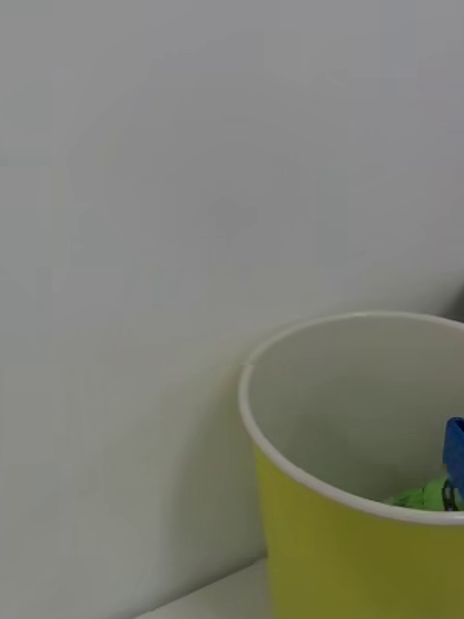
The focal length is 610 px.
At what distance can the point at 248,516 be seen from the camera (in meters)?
0.528

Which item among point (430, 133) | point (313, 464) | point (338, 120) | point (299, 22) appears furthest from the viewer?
point (313, 464)

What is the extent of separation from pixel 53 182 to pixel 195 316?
0.441 ft

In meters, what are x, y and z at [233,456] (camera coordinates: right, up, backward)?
(0.001, -0.116, -0.490)

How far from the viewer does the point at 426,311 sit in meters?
0.528

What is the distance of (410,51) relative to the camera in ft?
1.367

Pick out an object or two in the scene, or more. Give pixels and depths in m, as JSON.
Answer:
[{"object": "green bottle", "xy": [430, 496], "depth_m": 0.482}]

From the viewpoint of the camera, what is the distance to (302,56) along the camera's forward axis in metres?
0.381

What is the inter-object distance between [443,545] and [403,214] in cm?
25.0

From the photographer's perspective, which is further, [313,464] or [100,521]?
[313,464]

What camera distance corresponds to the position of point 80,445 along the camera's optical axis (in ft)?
1.367

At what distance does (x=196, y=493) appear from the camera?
488 mm

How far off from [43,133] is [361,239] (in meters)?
0.247

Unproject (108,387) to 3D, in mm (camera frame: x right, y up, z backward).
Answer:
(-82, -51, -407)

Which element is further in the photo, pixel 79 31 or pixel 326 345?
pixel 326 345

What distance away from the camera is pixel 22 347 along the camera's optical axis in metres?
0.366

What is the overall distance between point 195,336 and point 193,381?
0.036m

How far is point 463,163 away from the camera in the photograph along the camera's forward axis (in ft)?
1.565
